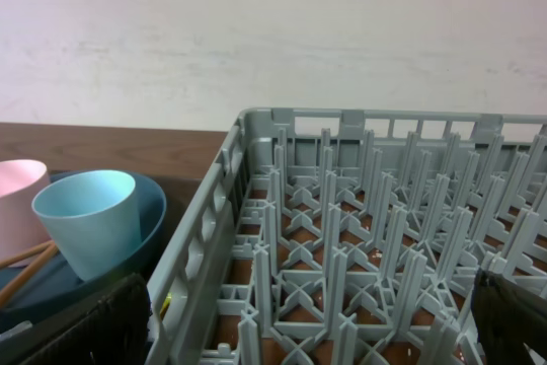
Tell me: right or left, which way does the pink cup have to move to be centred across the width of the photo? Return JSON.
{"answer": "right"}
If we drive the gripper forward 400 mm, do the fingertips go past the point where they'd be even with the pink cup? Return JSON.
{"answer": true}
